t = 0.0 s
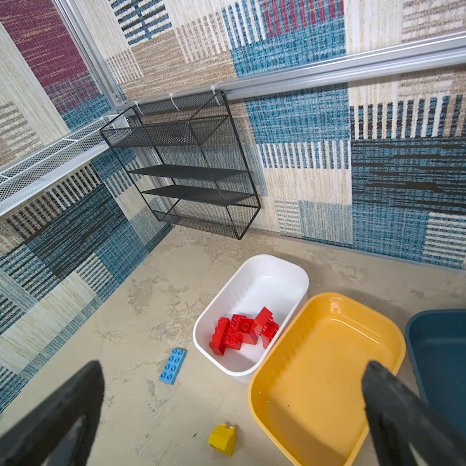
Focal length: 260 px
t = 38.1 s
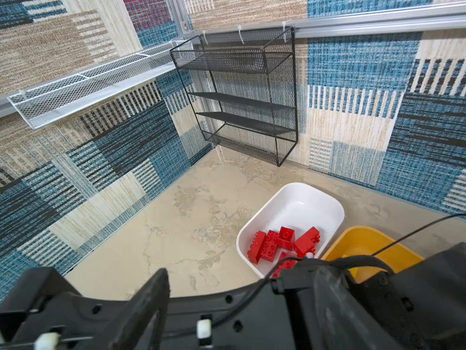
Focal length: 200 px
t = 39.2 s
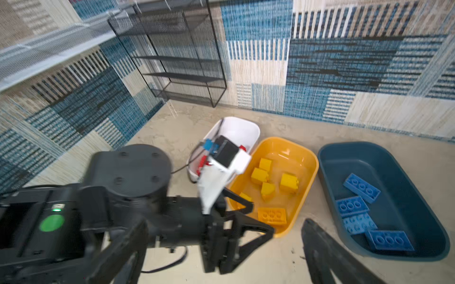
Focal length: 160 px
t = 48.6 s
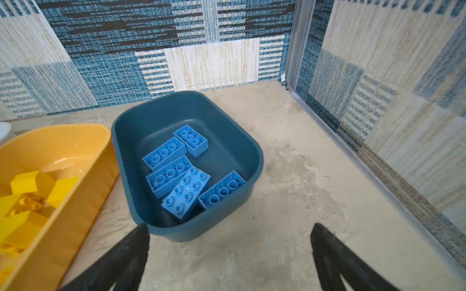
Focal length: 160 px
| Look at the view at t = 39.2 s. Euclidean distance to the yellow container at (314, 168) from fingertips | 39.2 centimeters |
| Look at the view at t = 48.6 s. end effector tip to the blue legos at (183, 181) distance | 13.6 centimeters |
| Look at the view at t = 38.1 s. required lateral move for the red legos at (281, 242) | right |
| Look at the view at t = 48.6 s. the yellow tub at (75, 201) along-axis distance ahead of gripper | 7.7 centimeters |
